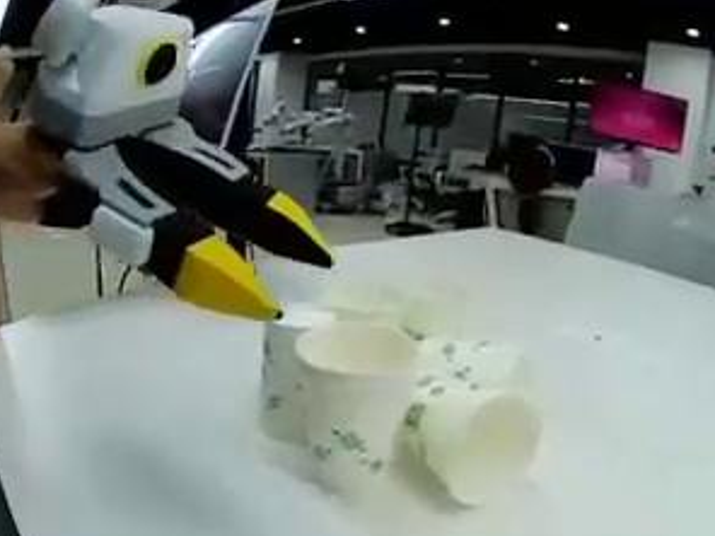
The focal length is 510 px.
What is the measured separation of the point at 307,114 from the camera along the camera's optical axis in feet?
17.675

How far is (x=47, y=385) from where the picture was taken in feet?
1.311

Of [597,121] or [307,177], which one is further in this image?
[307,177]

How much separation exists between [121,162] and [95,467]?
204mm

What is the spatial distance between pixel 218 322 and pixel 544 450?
377mm

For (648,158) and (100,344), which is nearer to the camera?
(100,344)

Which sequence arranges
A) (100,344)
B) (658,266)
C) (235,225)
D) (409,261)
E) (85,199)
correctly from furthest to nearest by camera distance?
(658,266), (409,261), (100,344), (235,225), (85,199)

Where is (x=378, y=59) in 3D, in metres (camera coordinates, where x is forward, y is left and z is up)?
(5.378, -0.150, 2.350)

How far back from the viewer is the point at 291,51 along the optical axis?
547.2 centimetres

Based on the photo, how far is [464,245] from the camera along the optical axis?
108.4cm

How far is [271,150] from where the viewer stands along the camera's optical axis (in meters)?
5.169

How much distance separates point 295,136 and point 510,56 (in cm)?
248.3

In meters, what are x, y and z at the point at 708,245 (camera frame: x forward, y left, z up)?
(0.952, -0.782, 0.079)

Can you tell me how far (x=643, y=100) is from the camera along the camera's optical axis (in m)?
2.605

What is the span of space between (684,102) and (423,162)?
301.4 centimetres

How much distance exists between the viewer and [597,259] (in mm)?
1089

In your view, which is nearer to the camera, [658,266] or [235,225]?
[235,225]

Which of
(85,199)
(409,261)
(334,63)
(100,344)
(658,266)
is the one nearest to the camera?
(85,199)

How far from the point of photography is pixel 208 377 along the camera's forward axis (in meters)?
0.432

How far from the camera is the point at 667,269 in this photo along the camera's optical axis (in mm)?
1016

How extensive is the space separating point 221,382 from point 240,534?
0.188m

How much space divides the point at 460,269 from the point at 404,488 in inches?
23.56

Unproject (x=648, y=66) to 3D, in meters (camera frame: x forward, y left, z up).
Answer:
(4.338, -2.846, 2.214)
